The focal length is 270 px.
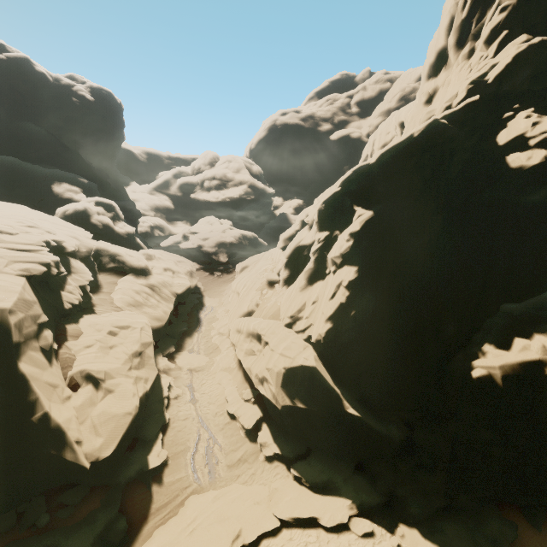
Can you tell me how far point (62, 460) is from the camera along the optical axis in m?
11.5

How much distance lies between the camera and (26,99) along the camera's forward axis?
4691 centimetres

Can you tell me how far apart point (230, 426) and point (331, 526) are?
7.63m

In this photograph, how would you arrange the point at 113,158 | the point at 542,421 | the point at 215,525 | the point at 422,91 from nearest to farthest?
the point at 542,421, the point at 215,525, the point at 422,91, the point at 113,158

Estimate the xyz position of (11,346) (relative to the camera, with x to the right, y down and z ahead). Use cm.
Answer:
(-1161, 324, 1212)

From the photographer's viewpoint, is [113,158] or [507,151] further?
[113,158]

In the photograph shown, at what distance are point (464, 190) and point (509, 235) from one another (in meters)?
3.25

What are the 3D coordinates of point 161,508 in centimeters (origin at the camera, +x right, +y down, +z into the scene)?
(-523, 1091, 1272)

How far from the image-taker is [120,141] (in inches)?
2510

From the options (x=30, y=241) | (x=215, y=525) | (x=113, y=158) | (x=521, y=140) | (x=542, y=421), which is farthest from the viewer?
(x=113, y=158)

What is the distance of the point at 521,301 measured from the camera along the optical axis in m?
13.2

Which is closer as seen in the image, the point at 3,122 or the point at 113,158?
the point at 3,122

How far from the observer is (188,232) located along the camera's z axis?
173 feet

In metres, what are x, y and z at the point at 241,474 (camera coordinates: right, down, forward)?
(-1.76, 11.06, 15.02)

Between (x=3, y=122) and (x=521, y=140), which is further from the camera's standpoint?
(x=3, y=122)

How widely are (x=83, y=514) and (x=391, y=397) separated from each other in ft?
50.0

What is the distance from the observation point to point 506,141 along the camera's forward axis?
14.4 m

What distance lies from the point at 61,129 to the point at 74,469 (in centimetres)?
5702

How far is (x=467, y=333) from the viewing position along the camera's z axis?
518 inches

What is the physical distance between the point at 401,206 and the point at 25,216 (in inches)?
1047

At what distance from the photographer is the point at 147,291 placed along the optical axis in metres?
26.8

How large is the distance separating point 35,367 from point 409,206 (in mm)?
20631

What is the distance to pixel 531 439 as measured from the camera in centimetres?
1088
